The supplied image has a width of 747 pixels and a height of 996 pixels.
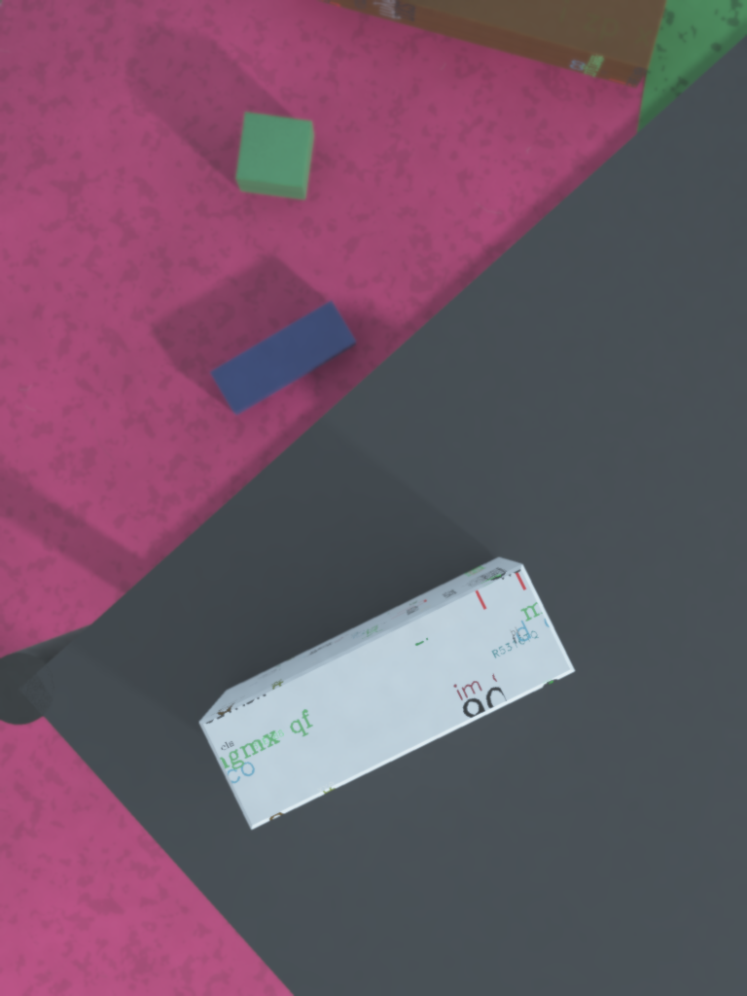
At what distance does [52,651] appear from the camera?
0.482 m

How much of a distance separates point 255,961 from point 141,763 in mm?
437

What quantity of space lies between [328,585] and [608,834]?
10.3 centimetres

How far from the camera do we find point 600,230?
462 millimetres

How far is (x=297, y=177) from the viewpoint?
0.835m

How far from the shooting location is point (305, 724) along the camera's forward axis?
1.266 feet

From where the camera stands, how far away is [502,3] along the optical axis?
83.1 cm

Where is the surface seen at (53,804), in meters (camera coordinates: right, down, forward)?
(-0.166, 0.159, 0.865)

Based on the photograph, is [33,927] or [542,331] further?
[33,927]

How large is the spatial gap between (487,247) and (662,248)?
0.412 m

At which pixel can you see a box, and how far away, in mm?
[383, 689], 386 mm

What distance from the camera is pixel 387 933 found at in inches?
18.08

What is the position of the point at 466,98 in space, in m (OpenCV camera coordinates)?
(0.048, -0.207, 0.870)

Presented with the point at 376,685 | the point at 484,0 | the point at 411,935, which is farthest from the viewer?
the point at 484,0

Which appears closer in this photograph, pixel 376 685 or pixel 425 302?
pixel 376 685

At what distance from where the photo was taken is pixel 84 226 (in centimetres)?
86.9

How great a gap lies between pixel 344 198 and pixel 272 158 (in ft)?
0.167

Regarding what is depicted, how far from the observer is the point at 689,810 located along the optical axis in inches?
18.10
